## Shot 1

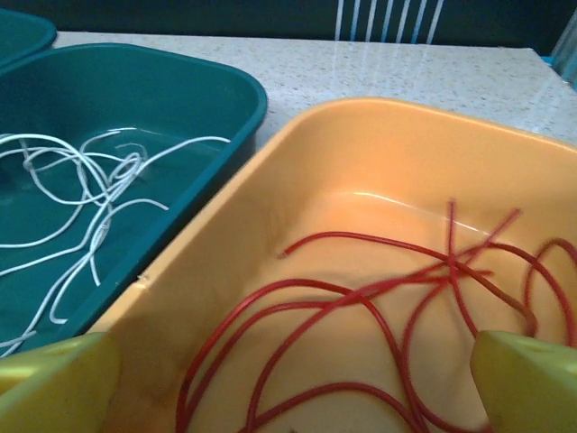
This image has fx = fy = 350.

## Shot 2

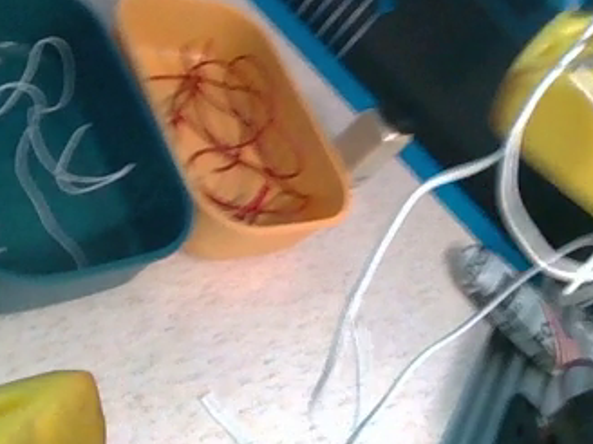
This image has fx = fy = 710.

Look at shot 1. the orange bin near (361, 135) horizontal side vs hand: Right.
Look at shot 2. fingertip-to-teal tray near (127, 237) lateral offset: 6.7 inches to the left.
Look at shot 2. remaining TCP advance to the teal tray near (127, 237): 13.9 inches.
